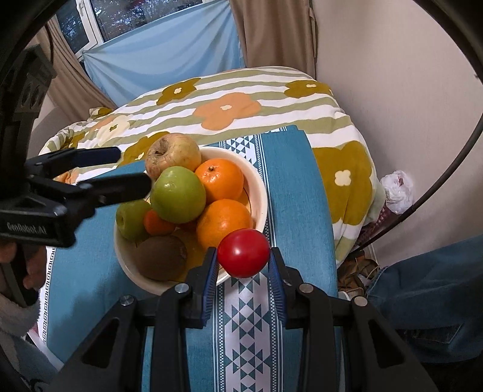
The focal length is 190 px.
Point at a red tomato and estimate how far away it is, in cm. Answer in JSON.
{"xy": [244, 252], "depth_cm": 10.4}
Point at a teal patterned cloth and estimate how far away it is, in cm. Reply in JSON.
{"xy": [244, 350], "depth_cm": 14.3}
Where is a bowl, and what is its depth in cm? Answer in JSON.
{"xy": [254, 185], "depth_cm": 20.9}
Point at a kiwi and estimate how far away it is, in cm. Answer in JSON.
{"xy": [161, 257], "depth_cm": 16.6}
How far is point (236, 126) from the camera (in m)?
0.62
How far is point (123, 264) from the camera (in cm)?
17.3
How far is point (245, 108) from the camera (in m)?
0.67
